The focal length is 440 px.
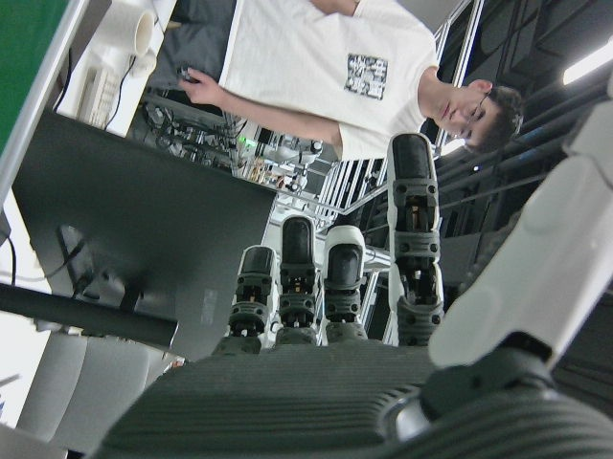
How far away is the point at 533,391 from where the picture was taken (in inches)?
2.48

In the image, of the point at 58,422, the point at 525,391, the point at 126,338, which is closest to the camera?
the point at 525,391

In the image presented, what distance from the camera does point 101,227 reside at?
0.578 metres

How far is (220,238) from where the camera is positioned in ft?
1.775

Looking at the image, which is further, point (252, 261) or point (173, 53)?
point (173, 53)

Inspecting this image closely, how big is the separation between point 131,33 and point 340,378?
83.9 centimetres

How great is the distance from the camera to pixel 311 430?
0.071m

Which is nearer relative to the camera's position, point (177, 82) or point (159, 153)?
point (159, 153)

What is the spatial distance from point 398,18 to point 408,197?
133.2 centimetres

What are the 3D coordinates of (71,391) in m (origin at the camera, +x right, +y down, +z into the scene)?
(-0.996, 0.671, 1.865)

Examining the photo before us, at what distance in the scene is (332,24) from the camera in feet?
4.262

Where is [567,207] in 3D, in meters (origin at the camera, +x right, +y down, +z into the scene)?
(0.042, -0.004, 0.072)

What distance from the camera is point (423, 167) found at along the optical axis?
6.95 inches

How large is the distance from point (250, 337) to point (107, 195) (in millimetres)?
428

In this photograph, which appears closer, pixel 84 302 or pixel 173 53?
pixel 84 302

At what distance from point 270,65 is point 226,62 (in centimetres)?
12.6

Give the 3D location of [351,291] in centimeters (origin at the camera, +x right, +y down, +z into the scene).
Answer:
(2.1, 2.7, 20.7)

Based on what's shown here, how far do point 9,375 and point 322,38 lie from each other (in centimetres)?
116.4

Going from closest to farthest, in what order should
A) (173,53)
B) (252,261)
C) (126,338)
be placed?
1. (252,261)
2. (126,338)
3. (173,53)

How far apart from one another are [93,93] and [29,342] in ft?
1.943

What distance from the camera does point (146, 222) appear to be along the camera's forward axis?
550mm

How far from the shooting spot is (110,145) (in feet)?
1.555

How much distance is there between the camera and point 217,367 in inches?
3.43
